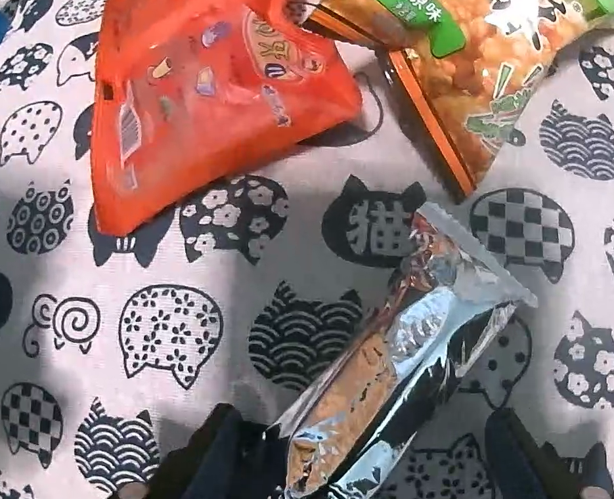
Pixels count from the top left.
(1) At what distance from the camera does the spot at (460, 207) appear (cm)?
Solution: around 13.3 centimeters
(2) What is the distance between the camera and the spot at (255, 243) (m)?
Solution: around 0.140 meters
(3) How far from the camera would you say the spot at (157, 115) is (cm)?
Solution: around 13.2 centimeters
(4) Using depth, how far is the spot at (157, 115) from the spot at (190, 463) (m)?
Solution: around 0.112 meters
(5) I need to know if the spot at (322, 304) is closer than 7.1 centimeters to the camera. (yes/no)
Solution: no
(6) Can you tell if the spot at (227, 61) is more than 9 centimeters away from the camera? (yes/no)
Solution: yes
